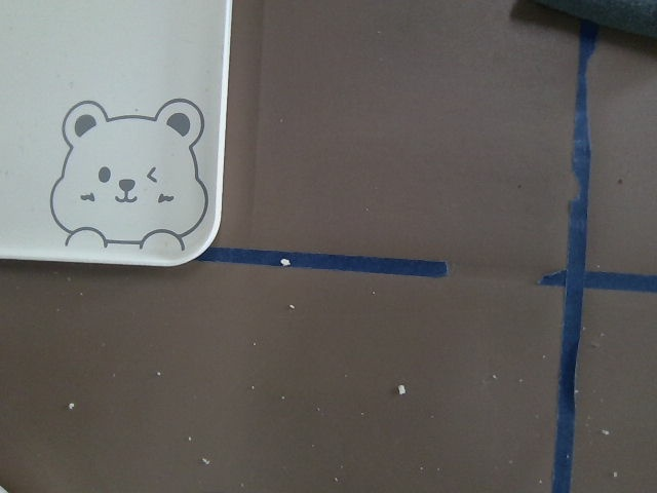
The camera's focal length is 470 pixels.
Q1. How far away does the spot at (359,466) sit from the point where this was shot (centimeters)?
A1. 29.0 cm.

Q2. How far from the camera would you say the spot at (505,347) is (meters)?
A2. 0.279 m.

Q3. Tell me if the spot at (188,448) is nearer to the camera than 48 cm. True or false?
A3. True.

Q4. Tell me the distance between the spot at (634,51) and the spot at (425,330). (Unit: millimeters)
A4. 202 mm.

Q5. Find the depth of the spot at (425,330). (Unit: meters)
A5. 0.287 m.

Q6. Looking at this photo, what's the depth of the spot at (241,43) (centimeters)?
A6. 31.5 cm.

